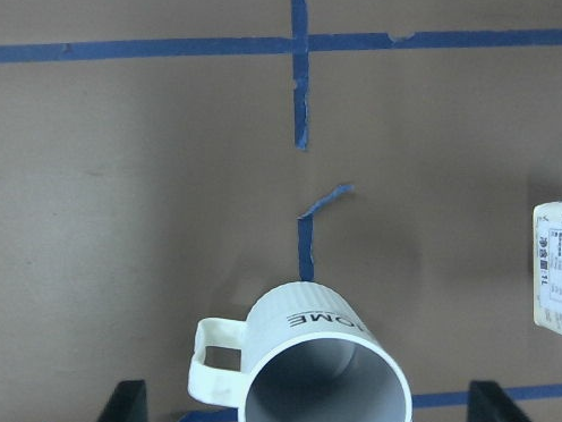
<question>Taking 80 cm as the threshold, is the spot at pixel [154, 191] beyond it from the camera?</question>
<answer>no</answer>
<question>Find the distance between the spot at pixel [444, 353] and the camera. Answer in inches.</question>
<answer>about 14.1 in</answer>
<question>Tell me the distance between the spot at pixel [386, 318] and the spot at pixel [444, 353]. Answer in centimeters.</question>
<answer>about 4.8 cm</answer>
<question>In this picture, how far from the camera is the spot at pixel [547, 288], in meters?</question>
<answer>about 0.331 m</answer>
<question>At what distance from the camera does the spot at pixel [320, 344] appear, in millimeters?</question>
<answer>about 344 mm</answer>
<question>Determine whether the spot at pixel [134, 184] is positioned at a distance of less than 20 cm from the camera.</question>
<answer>no</answer>
